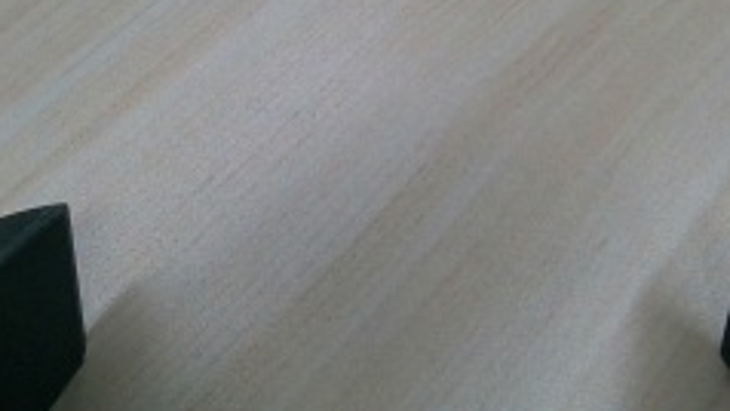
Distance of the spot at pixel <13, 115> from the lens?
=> Approximately 11.3 centimetres.
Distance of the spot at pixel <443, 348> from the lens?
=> Approximately 9.9 centimetres.
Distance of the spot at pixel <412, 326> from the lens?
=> Approximately 10.1 centimetres.
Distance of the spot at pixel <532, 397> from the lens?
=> Approximately 9.7 centimetres.
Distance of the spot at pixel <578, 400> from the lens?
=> Approximately 9.7 centimetres.
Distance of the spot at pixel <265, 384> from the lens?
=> Approximately 9.6 centimetres.
